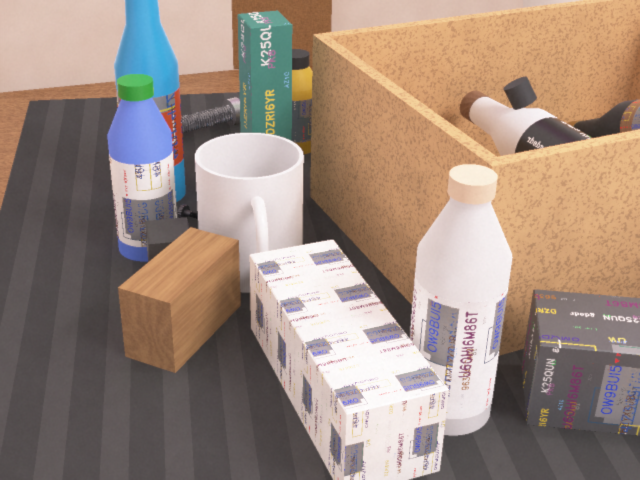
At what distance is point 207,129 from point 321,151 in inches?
9.23

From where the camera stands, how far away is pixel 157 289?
702mm

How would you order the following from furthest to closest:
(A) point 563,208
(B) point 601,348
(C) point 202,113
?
1. (C) point 202,113
2. (A) point 563,208
3. (B) point 601,348

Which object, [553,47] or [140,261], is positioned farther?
[553,47]

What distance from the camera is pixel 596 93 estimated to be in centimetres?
105.1

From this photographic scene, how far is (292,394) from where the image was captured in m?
0.685

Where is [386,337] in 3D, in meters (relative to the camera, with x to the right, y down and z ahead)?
(0.045, 0.066, 0.644)

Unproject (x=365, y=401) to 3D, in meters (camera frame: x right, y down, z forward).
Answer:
(0.028, 0.100, 0.587)

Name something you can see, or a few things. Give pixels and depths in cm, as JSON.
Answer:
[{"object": "mug", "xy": [251, 197], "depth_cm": 76.9}, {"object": "cap", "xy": [520, 93], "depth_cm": 86.4}]

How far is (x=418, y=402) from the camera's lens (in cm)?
59.5

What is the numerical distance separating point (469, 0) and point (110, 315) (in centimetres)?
351.8

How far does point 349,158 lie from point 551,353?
296mm

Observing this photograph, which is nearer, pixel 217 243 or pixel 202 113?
pixel 217 243

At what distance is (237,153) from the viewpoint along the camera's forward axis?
84.3 centimetres

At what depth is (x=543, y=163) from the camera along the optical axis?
2.191 feet

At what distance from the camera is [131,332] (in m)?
0.719

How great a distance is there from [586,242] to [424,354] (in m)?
0.174

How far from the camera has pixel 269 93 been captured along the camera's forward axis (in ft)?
2.817
